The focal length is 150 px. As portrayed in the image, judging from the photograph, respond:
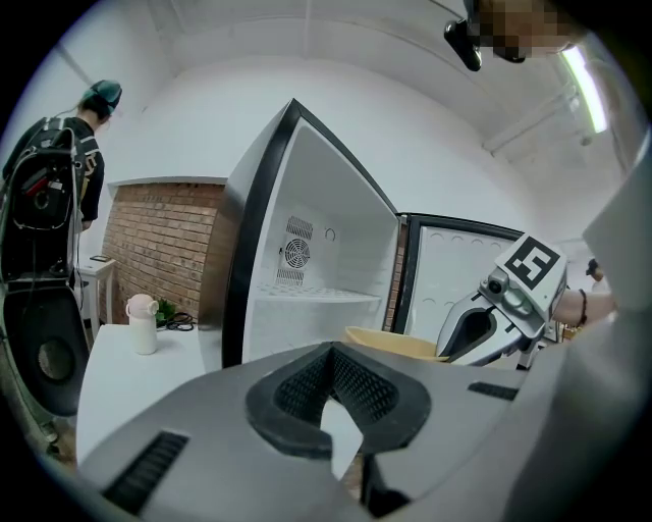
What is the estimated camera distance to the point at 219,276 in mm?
161

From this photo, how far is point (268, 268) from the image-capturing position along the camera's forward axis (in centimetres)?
36.7

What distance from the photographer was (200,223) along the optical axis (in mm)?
799

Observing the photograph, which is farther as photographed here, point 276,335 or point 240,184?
point 276,335

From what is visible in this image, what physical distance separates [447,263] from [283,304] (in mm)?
459

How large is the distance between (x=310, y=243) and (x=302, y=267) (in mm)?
79

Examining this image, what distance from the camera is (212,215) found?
0.811 m

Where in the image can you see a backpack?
(57, 172)

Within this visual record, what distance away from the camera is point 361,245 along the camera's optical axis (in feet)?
1.617

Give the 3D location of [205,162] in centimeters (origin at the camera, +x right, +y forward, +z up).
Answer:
(-75.7, 70.4, 61.5)

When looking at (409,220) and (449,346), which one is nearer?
(449,346)

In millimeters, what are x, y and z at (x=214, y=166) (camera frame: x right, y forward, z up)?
(-678, 712, 571)

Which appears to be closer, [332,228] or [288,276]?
[288,276]

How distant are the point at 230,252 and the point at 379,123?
4.293 ft

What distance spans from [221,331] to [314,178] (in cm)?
29.5

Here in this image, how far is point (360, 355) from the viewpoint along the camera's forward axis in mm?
88

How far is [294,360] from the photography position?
3.32 inches

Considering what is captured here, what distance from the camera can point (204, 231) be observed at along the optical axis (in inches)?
31.51
